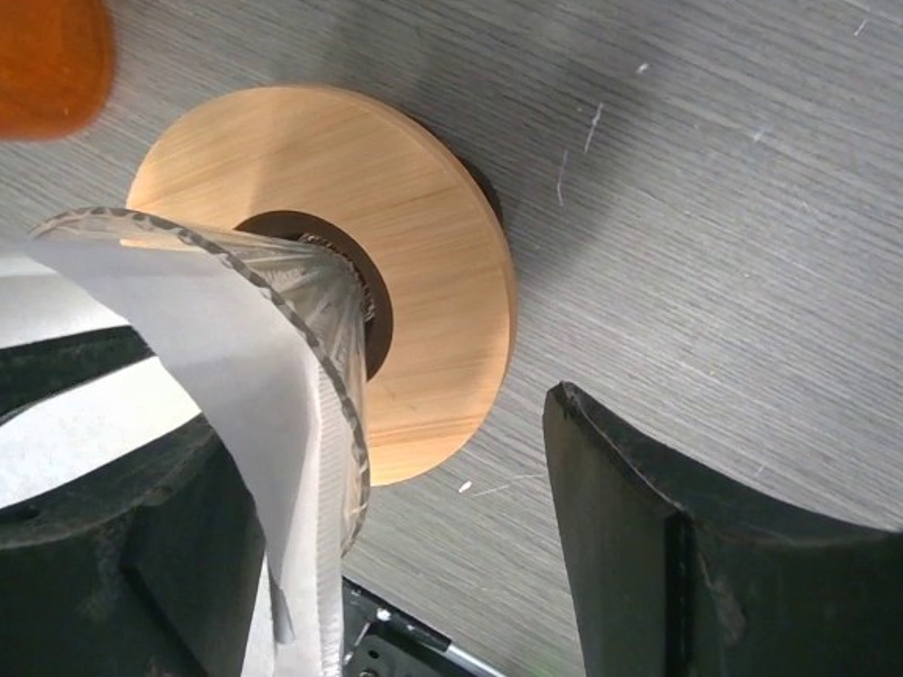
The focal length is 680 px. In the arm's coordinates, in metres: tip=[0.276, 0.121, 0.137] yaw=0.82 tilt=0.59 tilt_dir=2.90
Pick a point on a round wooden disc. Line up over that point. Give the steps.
Round wooden disc: pixel (303, 149)
Going straight down, the gripper lands at: (412, 392)
Offset right in the picture ≈ -0.039 m
Offset up in the picture ≈ 0.047 m
Picture right, in the arm's axes = (cos(yaw), sin(yaw)) = (cos(0.82), sin(0.82)) = (0.682, 0.731)
Picture up, in the arm's axes = (-sin(yaw), cos(yaw)) = (-0.731, 0.682)
Move = offset right × picture right + offset up × picture up = -0.039 × (0.682, 0.731) + 0.047 × (-0.731, 0.682) = (-0.061, 0.004) m
Target = tip + move = (0.276, 0.121) + (-0.061, 0.004) = (0.215, 0.125) m
Length of the move = √((-0.061)² + 0.004²) = 0.061 m
Lined up already (within 0.02 m)? 0.061 ≥ 0.02, so no
